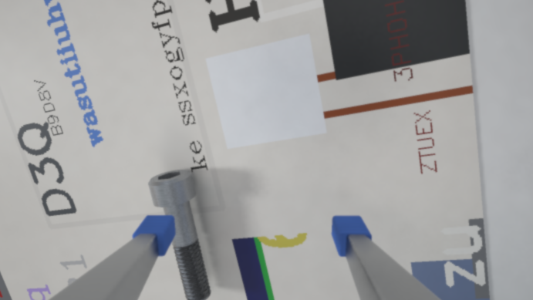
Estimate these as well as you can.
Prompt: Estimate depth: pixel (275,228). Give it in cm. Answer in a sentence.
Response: The camera is 22.1 centimetres from pixel (275,228).

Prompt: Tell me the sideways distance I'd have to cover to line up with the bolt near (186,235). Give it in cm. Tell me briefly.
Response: Looks like 4.1 centimetres to the left.

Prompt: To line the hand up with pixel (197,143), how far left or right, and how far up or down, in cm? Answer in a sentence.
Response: Slide 3.5 centimetres to the left and 1.2 centimetres up.

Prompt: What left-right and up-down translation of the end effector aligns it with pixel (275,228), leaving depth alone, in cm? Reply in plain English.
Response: Needs 1.0 centimetres to the right and 3.8 centimetres down to point at pixel (275,228).

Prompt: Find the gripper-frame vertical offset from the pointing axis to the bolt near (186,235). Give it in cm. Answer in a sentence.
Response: Go 3.9 centimetres down.

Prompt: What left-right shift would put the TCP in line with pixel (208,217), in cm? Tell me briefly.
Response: For pixel (208,217): 3.1 centimetres to the left.

